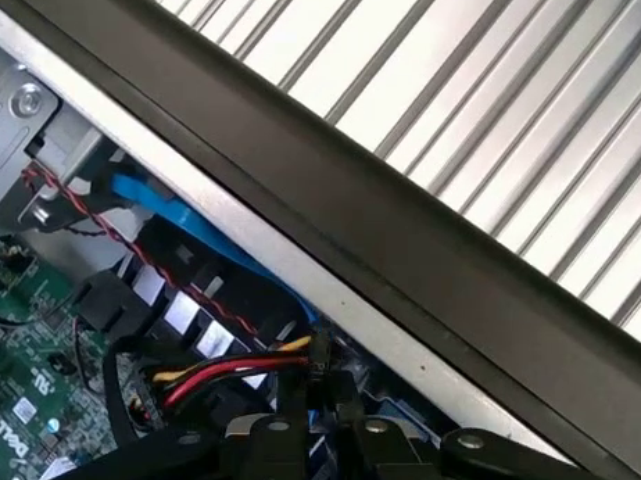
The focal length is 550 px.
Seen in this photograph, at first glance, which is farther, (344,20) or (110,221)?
(344,20)

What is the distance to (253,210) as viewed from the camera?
0.546ft

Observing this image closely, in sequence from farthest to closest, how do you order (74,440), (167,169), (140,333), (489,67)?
(489,67)
(74,440)
(140,333)
(167,169)

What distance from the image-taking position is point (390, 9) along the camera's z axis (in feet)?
1.181

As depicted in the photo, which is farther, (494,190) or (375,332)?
(494,190)

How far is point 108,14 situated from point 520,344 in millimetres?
168

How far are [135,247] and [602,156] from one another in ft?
0.888

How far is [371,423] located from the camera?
115 millimetres

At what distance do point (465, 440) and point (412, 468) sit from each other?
17mm

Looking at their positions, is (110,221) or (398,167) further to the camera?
(398,167)

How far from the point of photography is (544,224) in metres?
0.331

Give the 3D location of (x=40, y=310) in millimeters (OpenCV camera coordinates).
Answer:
(-176, 44, 329)

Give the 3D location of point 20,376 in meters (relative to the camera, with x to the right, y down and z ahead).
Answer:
(-0.187, 0.085, 0.324)

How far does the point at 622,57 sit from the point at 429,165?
0.130 m

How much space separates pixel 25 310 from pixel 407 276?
0.905ft

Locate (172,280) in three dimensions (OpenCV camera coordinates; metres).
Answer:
(-0.064, 0.018, 0.232)

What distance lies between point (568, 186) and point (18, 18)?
0.297 metres

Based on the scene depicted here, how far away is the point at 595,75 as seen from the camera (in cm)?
34.0

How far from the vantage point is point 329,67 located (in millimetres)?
359

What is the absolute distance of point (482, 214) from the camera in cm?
33.6

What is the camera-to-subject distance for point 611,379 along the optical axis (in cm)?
14.7

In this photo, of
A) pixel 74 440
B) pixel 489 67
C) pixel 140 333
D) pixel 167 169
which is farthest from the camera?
pixel 489 67

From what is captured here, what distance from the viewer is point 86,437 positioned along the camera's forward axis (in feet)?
1.027
